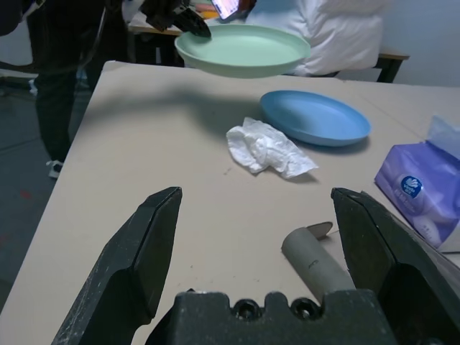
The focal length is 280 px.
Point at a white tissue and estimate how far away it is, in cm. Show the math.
Pixel: (257, 146)
Endpoints: (233, 128), (297, 175)
Size in pixels = sqrt((297 - 233)**2 + (175 - 128)**2) = 79 px
True size ~ 10.0 cm
Depth = focal length * true size / size in pixels = 280 * 10.0 / 79 = 35.4 cm
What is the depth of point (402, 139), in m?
0.512
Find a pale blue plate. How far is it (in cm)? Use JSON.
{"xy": [310, 118], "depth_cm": 51.0}
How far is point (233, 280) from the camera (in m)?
0.228
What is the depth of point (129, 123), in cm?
40.5
